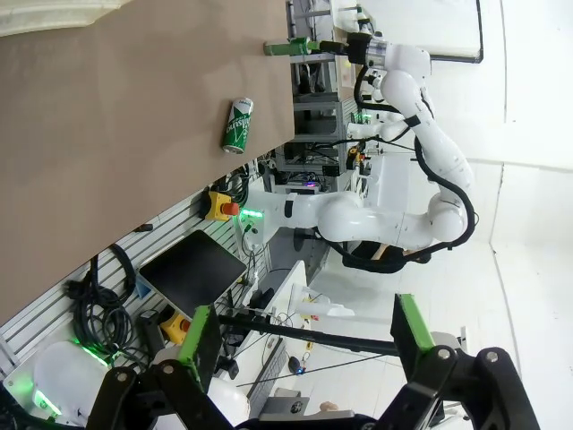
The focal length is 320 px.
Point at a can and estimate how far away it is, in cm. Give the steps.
Position in the image: (242, 109)
Opposite edges: (227, 123), (249, 127)
Apparent size = √((249 - 227)² + (127 - 123)²) = 22 px
Physical size ≈ 5.4 cm
Distance = focal length · physical size / apparent size = 320 · 5.4 / 22 = 78.5 cm
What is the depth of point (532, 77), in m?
3.144
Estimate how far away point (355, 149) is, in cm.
275.3
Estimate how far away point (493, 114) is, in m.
3.632
